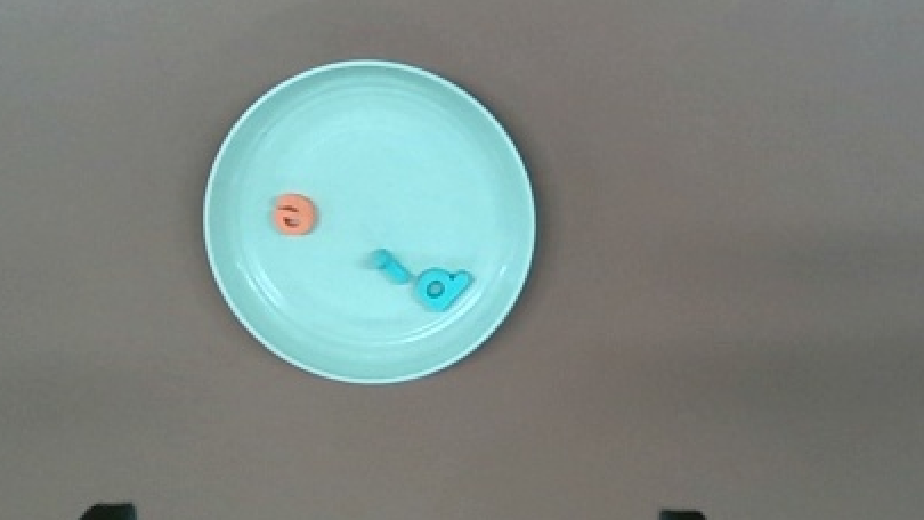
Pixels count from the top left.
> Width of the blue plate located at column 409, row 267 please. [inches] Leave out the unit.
7.8
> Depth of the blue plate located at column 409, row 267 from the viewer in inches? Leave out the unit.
21.8
